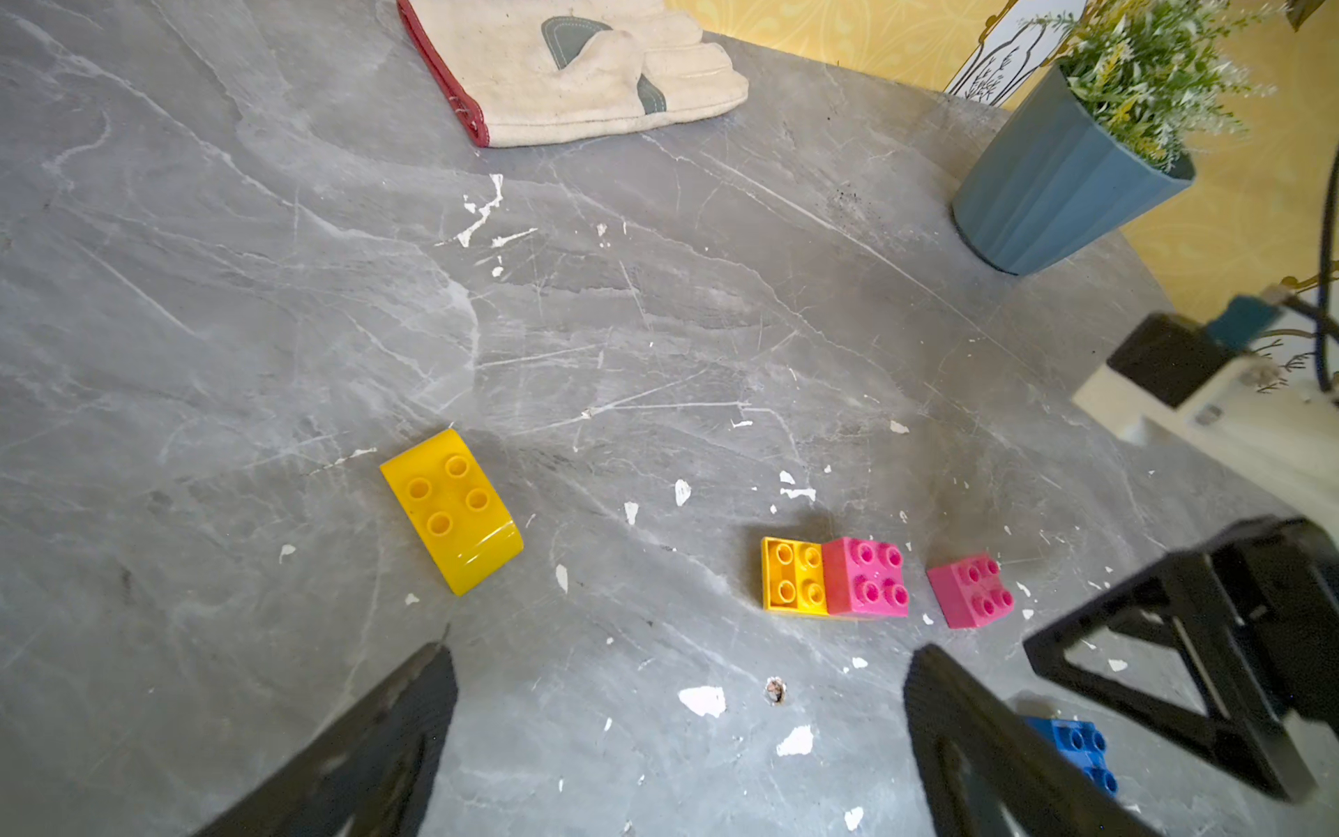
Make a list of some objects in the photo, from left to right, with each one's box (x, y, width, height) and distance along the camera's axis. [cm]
1. yellow toy block: [381, 430, 143, 166]; 19.0 cm
2. white fabric work glove: [398, 0, 350, 146]; 32.6 cm
3. yellow toy block: [762, 538, 67, 79]; 22.9 cm
4. pink toy block: [822, 538, 87, 79]; 21.7 cm
5. pink toy block: [928, 554, 86, 75]; 25.4 cm
6. blue-gray plant pot: [951, 66, 244, 209]; 37.0 cm
7. green artificial plant: [1034, 0, 238, 171]; 33.5 cm

